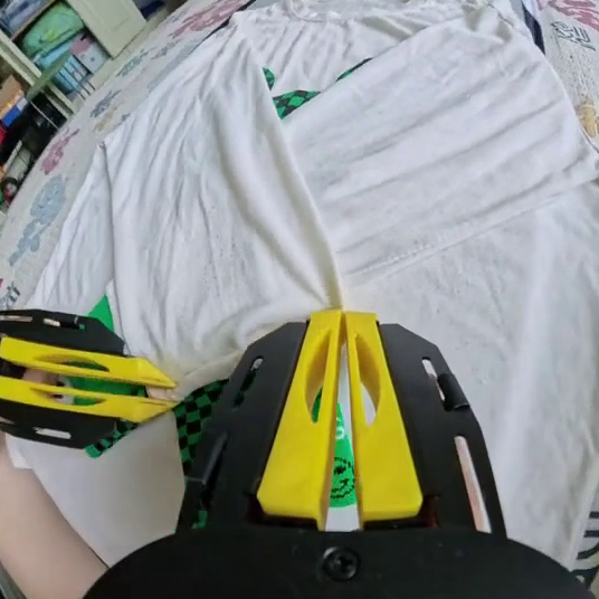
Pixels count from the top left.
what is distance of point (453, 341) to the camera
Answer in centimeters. Roughly 28.8 cm
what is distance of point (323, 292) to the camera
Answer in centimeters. Roughly 35.1 cm
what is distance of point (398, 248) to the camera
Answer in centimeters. Roughly 33.8 cm
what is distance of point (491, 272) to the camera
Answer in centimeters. Roughly 29.5 cm
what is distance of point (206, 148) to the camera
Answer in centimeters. Roughly 50.0 cm
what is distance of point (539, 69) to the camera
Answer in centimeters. Roughly 35.3 cm
